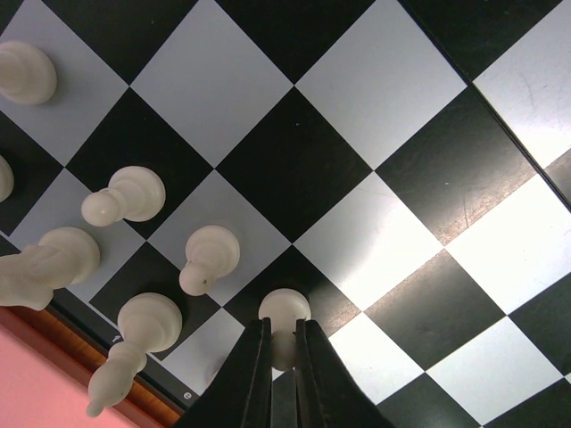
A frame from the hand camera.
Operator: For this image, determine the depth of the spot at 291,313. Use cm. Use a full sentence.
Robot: As far as I can tell, the spot at 291,313 is 10.2 centimeters from the camera.
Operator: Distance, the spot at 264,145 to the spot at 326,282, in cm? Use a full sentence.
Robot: Taking depth into account, the spot at 264,145 and the spot at 326,282 are 4.5 centimeters apart.
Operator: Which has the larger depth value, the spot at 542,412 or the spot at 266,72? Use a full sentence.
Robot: Ranking the spot at 542,412 and the spot at 266,72 by depth, the farther comes out as the spot at 542,412.
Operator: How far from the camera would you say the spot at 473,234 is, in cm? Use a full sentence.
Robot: From where the picture was taken, the spot at 473,234 is about 10.0 centimeters away.
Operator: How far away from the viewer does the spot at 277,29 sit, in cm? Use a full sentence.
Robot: The camera is separated from the spot at 277,29 by 8.8 centimeters.
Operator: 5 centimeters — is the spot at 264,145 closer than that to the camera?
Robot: no
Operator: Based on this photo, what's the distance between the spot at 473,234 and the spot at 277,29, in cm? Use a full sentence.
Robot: The distance of the spot at 473,234 from the spot at 277,29 is about 7.8 centimeters.
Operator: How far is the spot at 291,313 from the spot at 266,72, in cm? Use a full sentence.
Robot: The straight-line distance between the spot at 291,313 and the spot at 266,72 is 6.7 centimeters.
